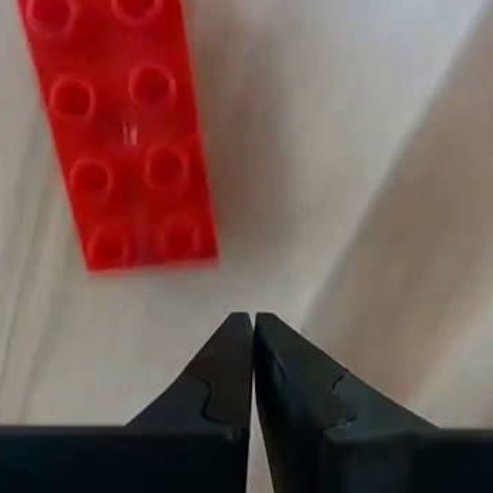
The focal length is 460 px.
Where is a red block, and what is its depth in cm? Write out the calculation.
Pixel: (106, 40)
Edge pixels: (55, 137), (196, 115)
Size in pixels = √((196 - 55)² + (137 - 115)²) = 143 px
True size ≈ 2.9 cm
Distance = focal length × true size / size in pixels = 460 × 2.9 / 143 = 9.3 cm
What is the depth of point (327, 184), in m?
0.116
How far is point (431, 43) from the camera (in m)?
0.103
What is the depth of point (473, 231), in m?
0.120
